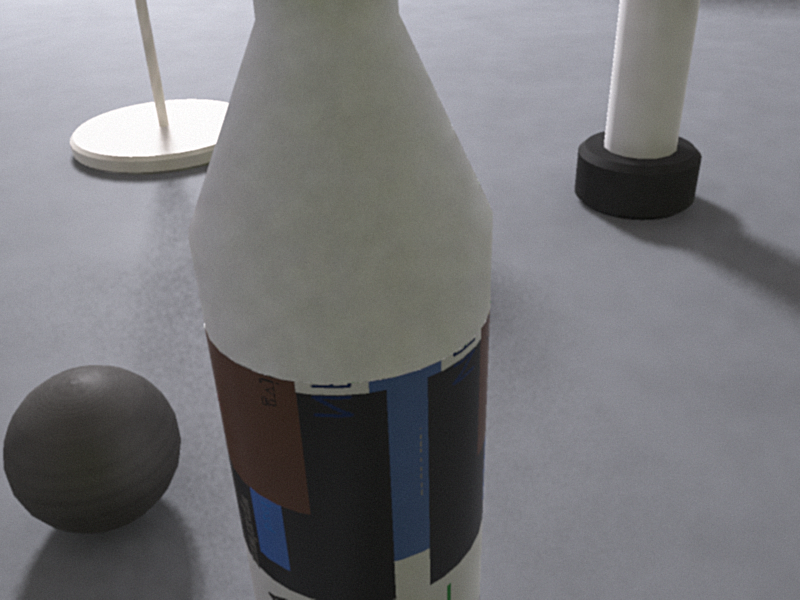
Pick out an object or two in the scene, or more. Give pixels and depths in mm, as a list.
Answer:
- ball (91, 449): 243 mm

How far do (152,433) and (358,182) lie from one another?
15.6 cm

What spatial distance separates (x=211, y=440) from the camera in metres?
0.31

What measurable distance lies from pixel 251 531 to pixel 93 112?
1.983ft

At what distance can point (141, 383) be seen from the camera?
0.27m

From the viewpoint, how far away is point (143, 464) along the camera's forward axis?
252 millimetres

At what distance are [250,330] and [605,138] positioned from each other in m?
0.39

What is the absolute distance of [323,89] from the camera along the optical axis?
0.13 metres

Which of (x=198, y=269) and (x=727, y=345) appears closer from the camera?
(x=198, y=269)

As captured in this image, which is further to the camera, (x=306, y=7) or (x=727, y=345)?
(x=727, y=345)

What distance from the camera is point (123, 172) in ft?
1.84

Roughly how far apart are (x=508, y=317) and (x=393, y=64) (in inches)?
10.25

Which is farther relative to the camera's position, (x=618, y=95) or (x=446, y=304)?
(x=618, y=95)

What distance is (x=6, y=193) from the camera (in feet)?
1.77

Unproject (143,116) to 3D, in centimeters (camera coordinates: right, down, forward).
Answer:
(-20.8, -14.9, 63.4)

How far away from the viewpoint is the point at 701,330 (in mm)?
371

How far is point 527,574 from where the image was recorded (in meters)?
0.25

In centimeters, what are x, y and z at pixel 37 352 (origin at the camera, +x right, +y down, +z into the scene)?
(-17.2, 2.5, 37.1)
